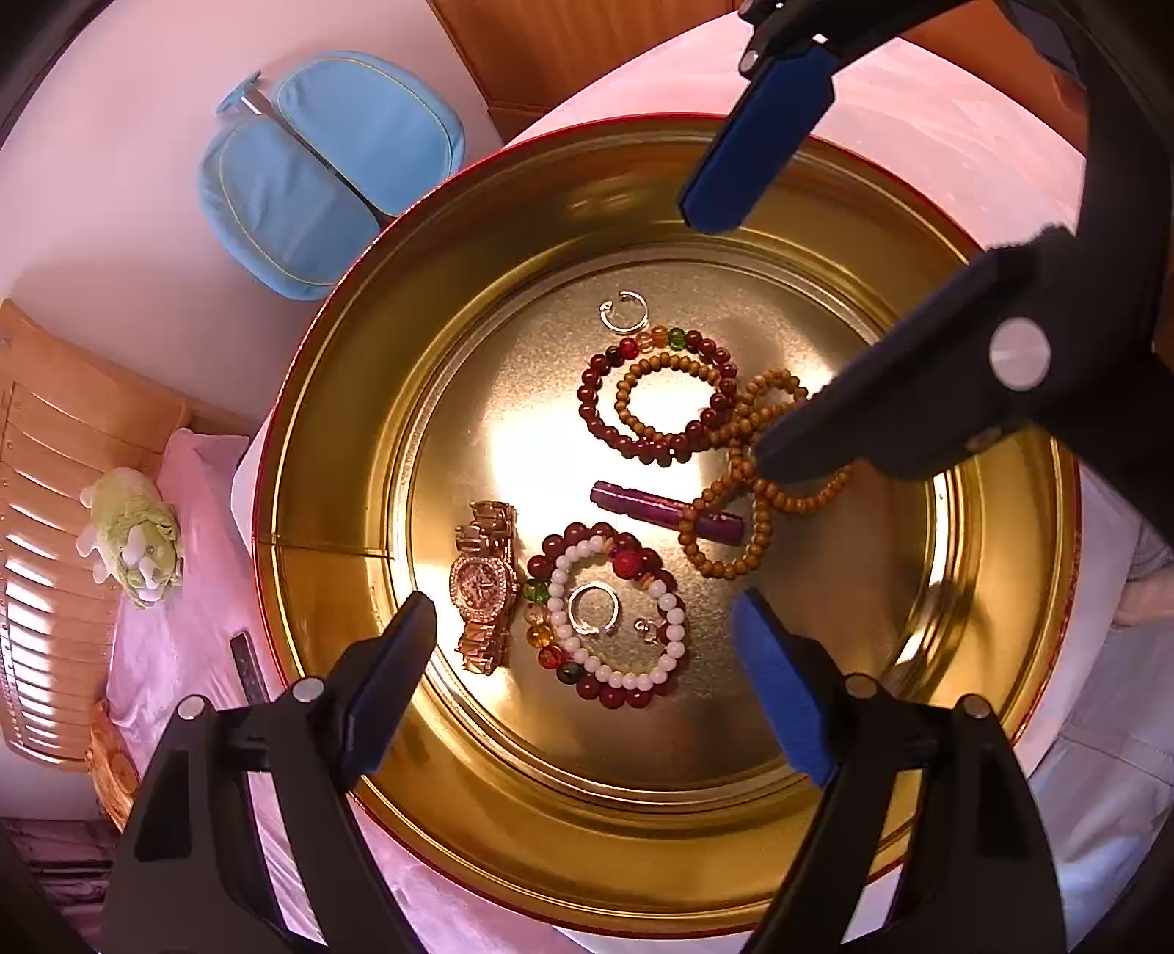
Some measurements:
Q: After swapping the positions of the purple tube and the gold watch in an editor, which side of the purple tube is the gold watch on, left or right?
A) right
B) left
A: A
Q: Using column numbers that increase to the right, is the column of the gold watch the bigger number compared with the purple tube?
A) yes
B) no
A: B
